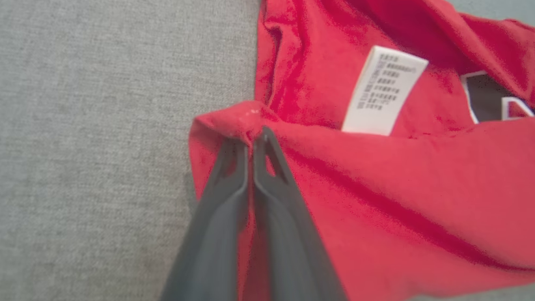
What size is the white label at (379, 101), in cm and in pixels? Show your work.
Actual size ≈ 3.4 cm
Opposite edges: (366, 132), (401, 52)
Apparent size = sqrt((401 - 366)^2 + (132 - 52)^2) = 87 px
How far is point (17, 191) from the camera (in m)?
0.11
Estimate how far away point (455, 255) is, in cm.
13.0
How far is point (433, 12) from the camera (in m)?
0.16
